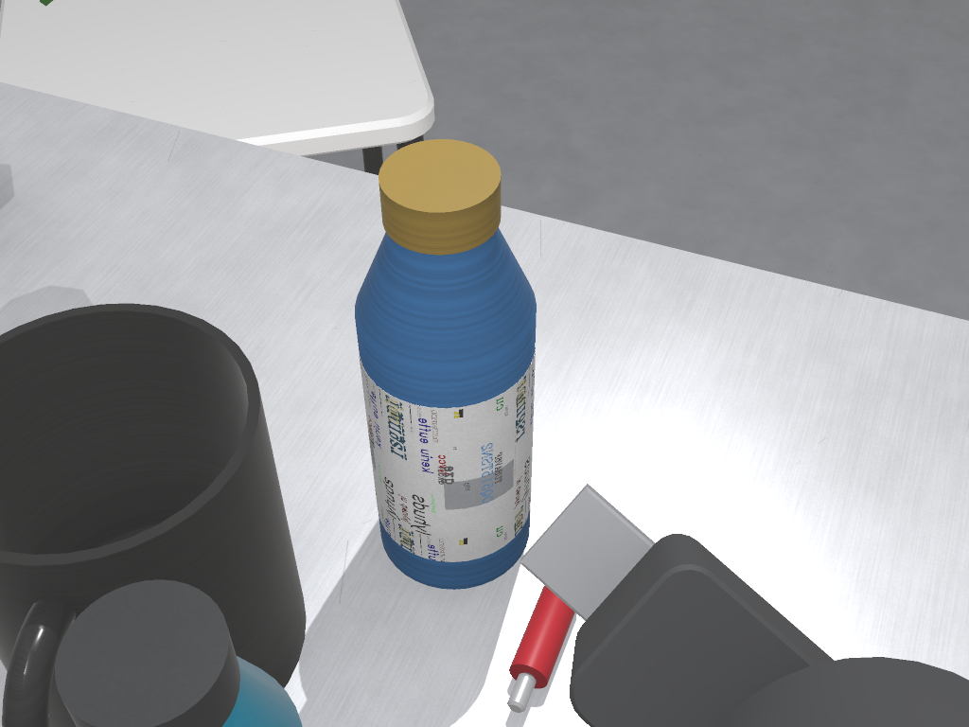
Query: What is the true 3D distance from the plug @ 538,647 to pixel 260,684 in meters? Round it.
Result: 0.13m.
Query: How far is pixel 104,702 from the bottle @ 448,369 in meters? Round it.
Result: 0.13m.
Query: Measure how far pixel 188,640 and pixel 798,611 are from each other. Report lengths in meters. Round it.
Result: 0.22m.
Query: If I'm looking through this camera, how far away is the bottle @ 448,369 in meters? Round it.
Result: 0.30m.
